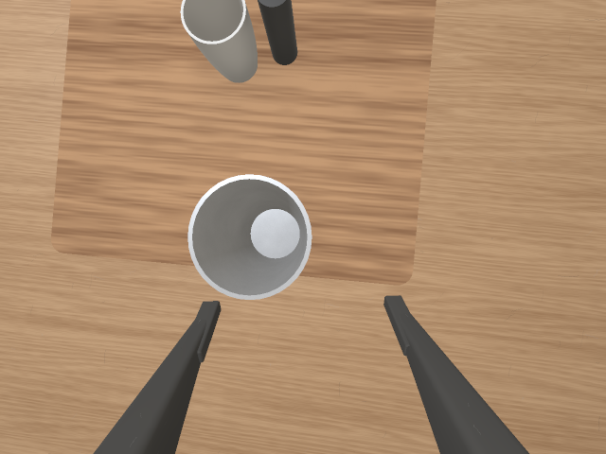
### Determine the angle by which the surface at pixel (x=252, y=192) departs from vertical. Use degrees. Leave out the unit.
6

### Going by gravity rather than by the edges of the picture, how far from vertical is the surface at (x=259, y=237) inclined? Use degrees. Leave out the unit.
90

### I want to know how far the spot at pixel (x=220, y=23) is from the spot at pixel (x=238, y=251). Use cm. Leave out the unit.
21.9

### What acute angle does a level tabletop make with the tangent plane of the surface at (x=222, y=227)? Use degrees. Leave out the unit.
83

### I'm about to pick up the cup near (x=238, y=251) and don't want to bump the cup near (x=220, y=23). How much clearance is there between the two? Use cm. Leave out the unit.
12.1

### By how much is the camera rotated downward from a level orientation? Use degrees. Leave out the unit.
87

